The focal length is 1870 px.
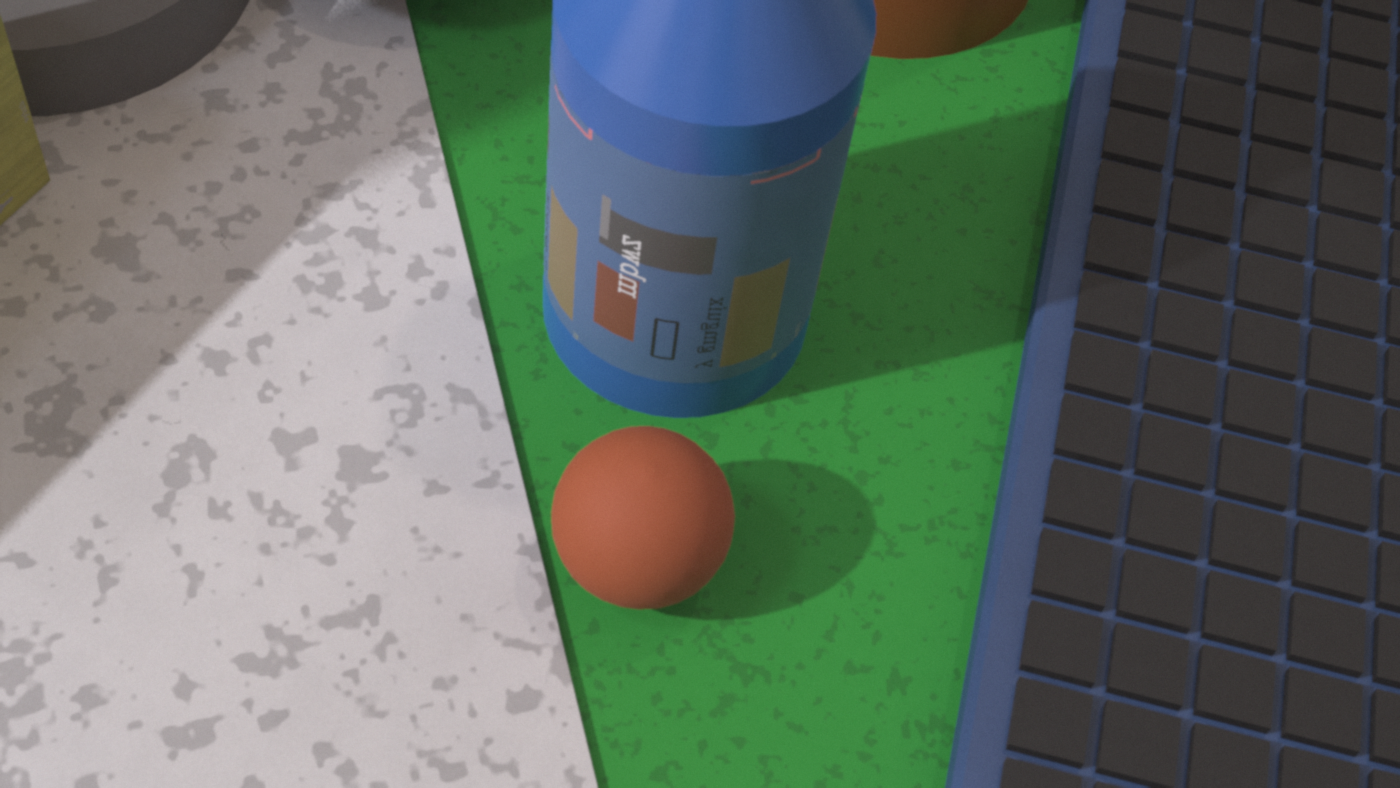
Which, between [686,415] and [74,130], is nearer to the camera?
[686,415]

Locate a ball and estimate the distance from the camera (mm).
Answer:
(642,517), 387 mm

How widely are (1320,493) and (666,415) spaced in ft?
0.500

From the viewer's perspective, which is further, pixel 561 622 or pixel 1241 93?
pixel 1241 93

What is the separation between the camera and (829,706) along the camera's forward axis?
408mm

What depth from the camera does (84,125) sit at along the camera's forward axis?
0.478m

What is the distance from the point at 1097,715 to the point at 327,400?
0.618ft

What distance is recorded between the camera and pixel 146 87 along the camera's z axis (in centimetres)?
48.4

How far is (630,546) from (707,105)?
0.305 ft

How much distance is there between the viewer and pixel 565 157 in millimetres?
395

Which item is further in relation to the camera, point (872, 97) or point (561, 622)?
point (872, 97)

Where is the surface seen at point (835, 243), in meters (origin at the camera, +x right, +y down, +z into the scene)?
(0.035, -0.039, 0.481)

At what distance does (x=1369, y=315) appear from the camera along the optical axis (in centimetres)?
46.1

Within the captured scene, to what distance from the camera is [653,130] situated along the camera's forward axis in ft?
1.200

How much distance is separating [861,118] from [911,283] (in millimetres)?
56

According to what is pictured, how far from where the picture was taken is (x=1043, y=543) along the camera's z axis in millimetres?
416

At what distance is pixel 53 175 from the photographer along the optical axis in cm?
46.8

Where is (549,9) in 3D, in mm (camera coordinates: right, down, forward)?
(-42, -106, 518)
